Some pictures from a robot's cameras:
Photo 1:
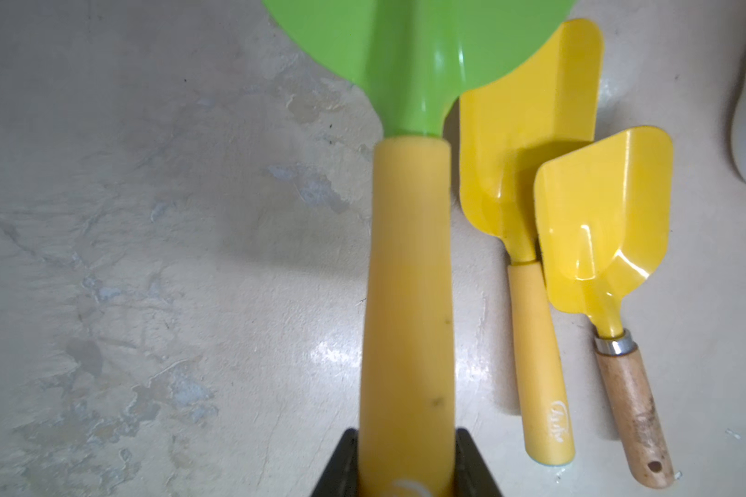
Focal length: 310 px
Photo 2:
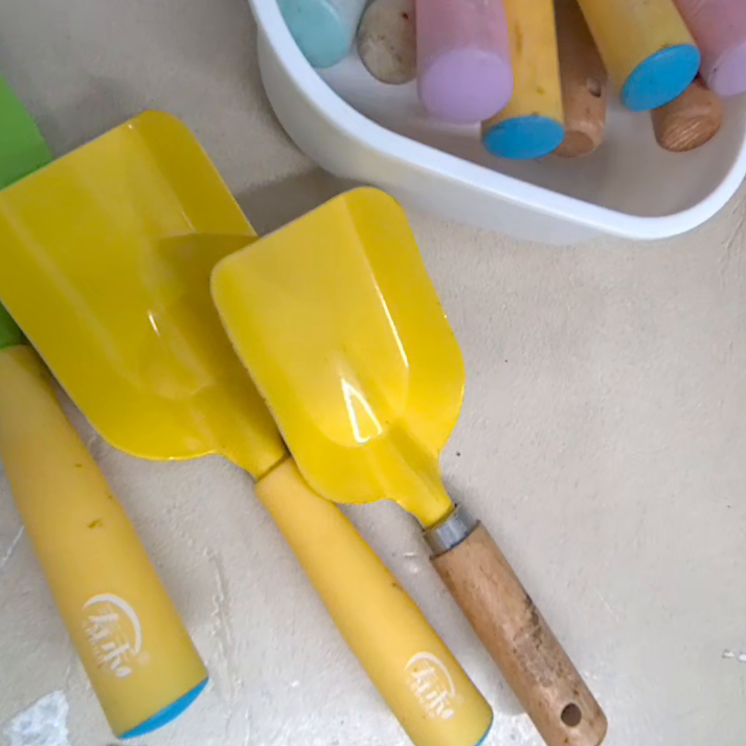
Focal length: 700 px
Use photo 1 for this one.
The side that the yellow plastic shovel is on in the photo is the right.
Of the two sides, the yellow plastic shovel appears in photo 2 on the left.
